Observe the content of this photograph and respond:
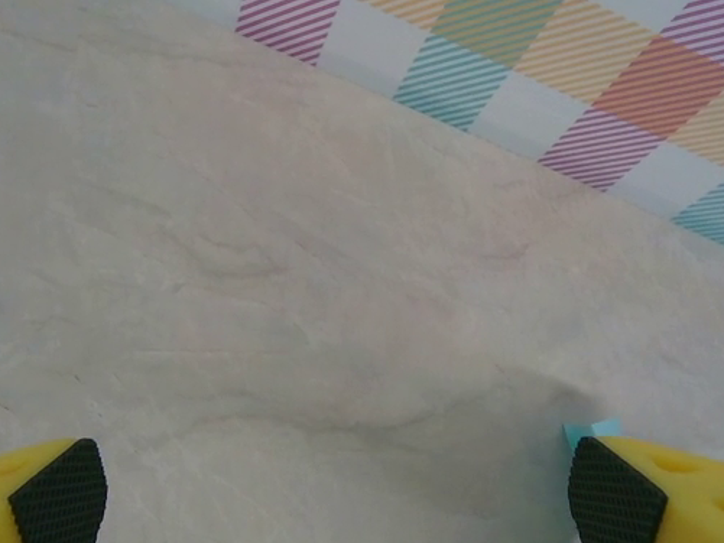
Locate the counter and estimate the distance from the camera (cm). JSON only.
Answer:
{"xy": [239, 237], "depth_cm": 43.7}

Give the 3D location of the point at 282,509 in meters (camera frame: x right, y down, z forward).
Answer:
(-0.050, 0.148, 0.355)

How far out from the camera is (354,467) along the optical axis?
385 mm

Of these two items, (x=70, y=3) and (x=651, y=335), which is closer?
(x=70, y=3)

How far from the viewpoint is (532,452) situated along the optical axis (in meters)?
0.440

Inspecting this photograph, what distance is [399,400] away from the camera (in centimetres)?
42.1

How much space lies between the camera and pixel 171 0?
53.5 centimetres

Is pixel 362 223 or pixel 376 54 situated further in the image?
pixel 376 54

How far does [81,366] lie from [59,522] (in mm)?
305

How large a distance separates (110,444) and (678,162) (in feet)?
1.924

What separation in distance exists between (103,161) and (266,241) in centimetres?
14.1

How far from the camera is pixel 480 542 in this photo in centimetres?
39.2

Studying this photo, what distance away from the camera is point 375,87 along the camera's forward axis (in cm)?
58.1

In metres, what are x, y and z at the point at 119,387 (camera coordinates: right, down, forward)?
(-0.154, 0.074, 0.353)

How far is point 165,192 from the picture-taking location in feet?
1.419

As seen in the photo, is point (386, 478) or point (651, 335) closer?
point (386, 478)

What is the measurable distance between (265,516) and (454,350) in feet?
0.635

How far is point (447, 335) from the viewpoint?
18.26 inches
